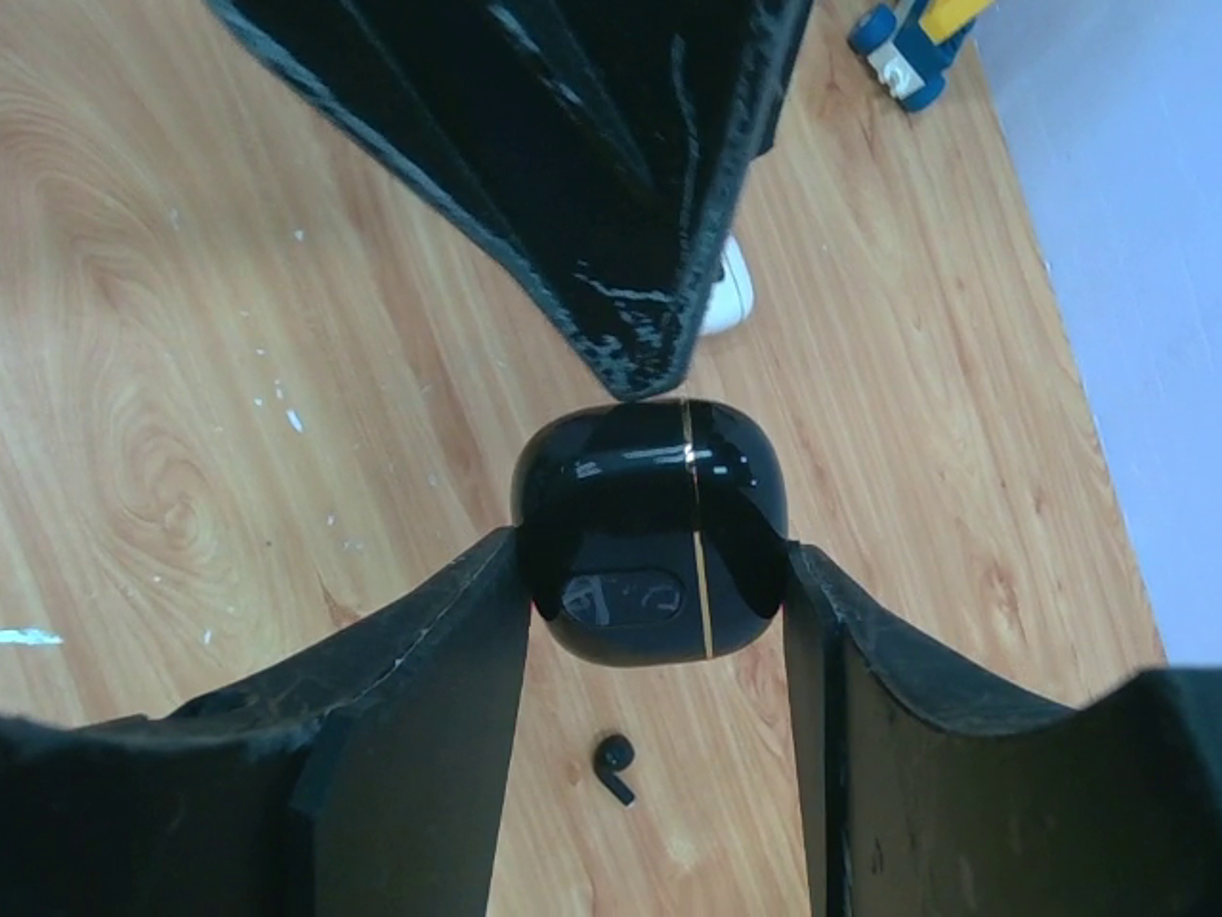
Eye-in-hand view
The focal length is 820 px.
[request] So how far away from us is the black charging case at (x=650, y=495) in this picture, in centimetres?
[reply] 12.3 cm.
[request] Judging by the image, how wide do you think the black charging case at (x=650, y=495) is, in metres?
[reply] 0.043 m.
